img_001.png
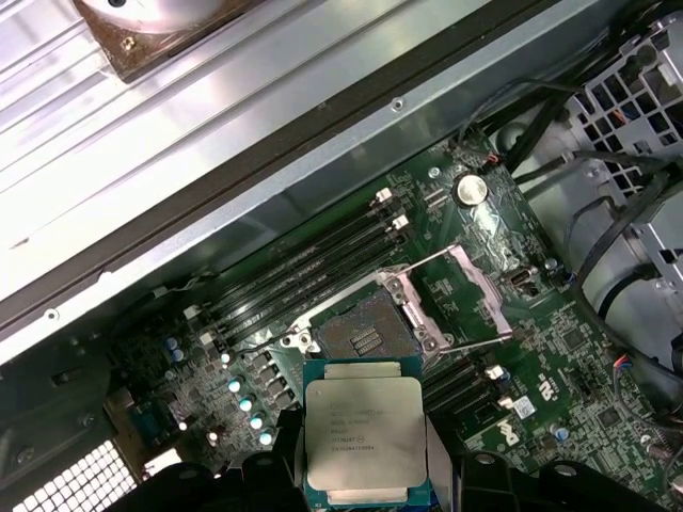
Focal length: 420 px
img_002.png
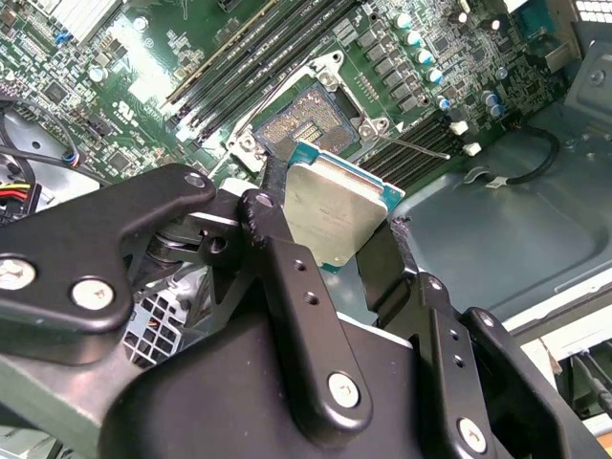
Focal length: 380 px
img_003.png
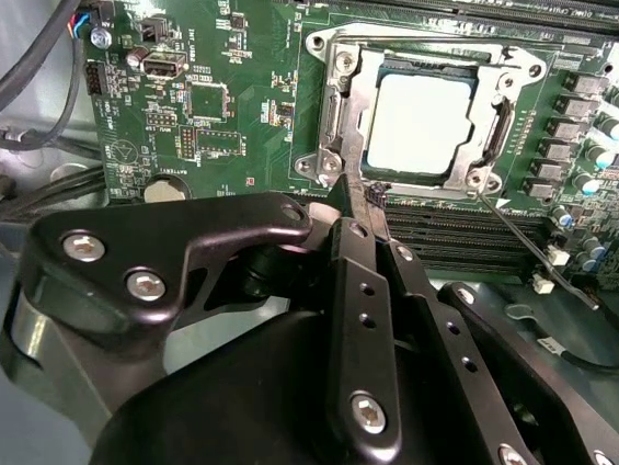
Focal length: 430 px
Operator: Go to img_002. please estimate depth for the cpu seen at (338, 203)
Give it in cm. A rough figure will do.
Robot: 14
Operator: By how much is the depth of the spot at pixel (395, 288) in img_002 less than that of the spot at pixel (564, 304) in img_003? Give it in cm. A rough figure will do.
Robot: 12
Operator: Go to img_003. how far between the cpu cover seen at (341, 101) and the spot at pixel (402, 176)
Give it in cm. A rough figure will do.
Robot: 5
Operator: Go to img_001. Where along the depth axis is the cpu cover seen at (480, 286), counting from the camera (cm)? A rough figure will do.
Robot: 26
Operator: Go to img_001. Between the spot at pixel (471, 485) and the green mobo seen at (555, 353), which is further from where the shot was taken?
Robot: green mobo seen at (555, 353)
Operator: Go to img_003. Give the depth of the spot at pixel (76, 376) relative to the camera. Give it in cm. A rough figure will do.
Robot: 7
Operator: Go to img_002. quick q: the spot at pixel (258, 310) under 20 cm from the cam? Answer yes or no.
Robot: Yes
